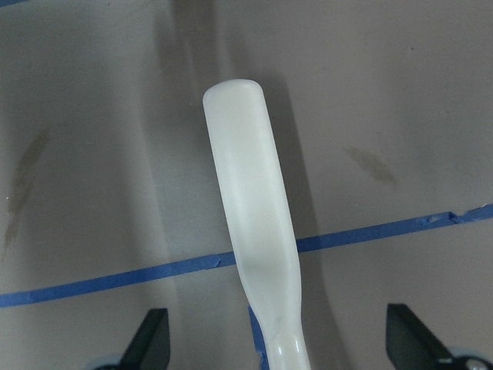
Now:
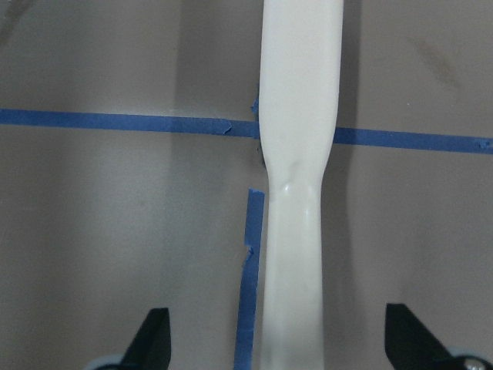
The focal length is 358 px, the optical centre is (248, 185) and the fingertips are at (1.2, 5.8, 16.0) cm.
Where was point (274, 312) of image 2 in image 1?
out of view
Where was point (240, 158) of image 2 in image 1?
[234, 283]
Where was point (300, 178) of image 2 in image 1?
[285, 332]
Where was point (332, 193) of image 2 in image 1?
[312, 294]
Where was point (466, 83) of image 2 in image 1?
[399, 175]
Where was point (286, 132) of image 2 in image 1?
[266, 294]
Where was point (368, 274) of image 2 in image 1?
[359, 353]
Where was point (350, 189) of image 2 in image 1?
[327, 287]
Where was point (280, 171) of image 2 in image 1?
[269, 326]
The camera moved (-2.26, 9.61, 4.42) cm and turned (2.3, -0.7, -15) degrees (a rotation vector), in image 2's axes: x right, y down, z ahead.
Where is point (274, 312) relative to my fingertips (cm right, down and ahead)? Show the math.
Match in image 1: out of view, so can't triangulate
Estimated depth ≈ 16.5 cm
Right of the camera = (x - centre x) * depth / focal length = (274 - 248) * 16.5 / 358 = 1.2 cm
Down from the camera = (y - centre y) * depth / focal length = (312 - 185) * 16.5 / 358 = 5.9 cm
Offset = (right, down, depth) - fingertips = (1.2, 5.9, 16.5) - (1.2, 5.8, 16.0) = (0.0, 0.1, 0.5) cm
If I closed now, would that point be between the fingertips? yes
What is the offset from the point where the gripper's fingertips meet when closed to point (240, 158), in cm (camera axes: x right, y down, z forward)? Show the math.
Match in image 1: (234, 283)
Lens distortion: small
Corrected for the turn = (234, 283) rotated by (-2.3, 0.7, 15) degrees = (211, 292)
Disparity in y = 292 - 158 = 134 px
Pixels from centre = 292 - 185 = 107 px
Depth = (focal length * move down - pixels from centre * move ahead) / disparity = (358 * 9.61 - 107 * 4.42) / 134 = (3440.38 - 472.94) / 134 = 2967.44 / 134 = 22.1 cm
Right of the camera = (x - centre x) * depth / focal length = (240 - 248) * 22.1 / 358 = -0.5 cm
Down from the camera = (y - centre y) * depth / focal length = (158 - 185) * 22.1 / 358 = -1.7 cm
Offset = (right, down, depth) - fingertips = (-0.5, -1.7, 22.1) - (1.2, 5.8, 16.0) = (-1.7, -7.5, 6.1) cm
If I closed now, would that point be between the fingertips? no
